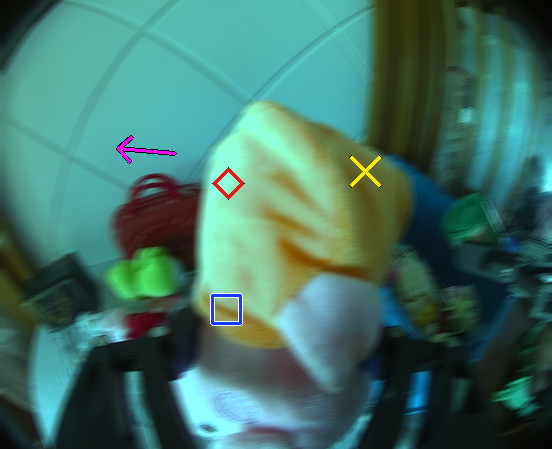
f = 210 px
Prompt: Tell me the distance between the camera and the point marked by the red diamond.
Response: 8.0 centimetres from the camera.

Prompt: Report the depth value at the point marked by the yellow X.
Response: Maybe 7.7 centimetres.

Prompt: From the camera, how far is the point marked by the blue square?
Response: I'd estimate 8.1 centimetres.

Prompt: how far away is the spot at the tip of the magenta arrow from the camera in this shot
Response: Maybe 45.9 centimetres.

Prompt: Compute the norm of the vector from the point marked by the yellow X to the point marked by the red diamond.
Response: Looks like 5.5 centimetres.

